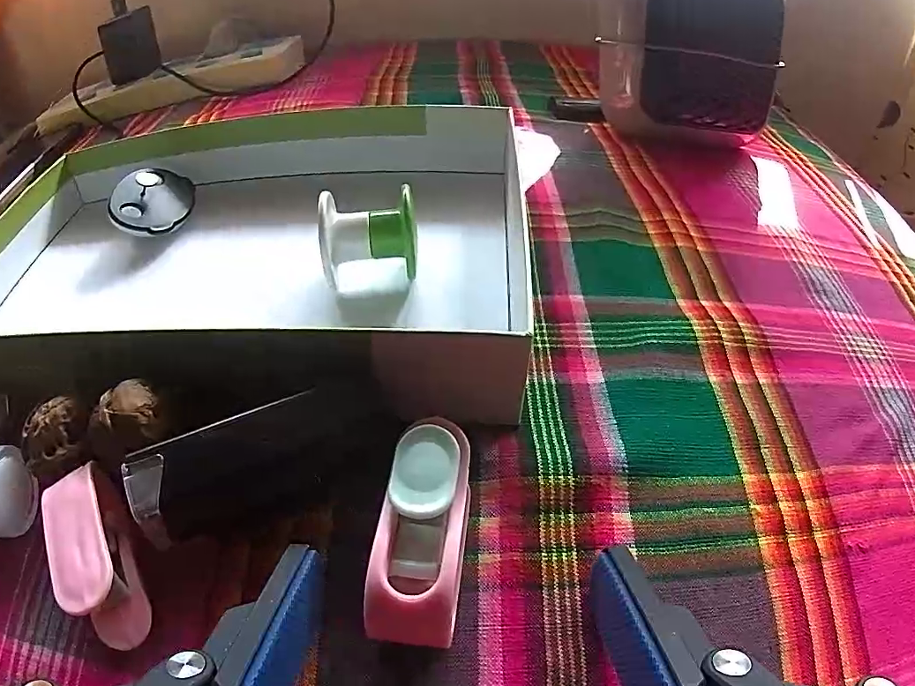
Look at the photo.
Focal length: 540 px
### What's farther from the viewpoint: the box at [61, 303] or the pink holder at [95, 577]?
the box

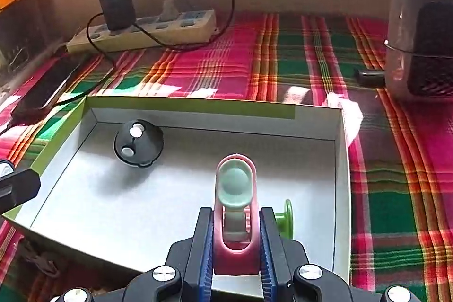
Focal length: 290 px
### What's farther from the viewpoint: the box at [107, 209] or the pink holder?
the box

